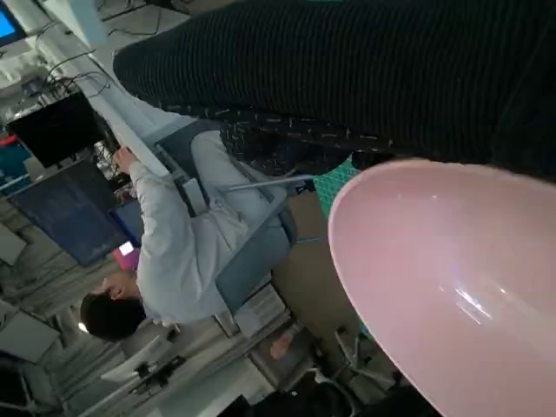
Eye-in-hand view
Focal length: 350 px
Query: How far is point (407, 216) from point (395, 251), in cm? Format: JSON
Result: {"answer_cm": 3.1}
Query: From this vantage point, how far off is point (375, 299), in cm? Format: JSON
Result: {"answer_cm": 25.1}
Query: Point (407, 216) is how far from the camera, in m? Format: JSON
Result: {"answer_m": 0.223}
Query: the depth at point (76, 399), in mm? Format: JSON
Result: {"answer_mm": 3864}
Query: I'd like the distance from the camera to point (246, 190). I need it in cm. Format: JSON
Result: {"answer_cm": 134.5}
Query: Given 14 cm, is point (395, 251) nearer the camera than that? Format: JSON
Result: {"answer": false}
